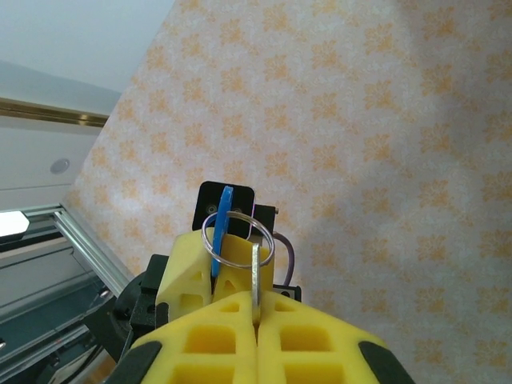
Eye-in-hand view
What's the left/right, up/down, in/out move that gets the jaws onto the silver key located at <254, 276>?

0.2 centimeters left, 1.2 centimeters up, 0.0 centimeters back

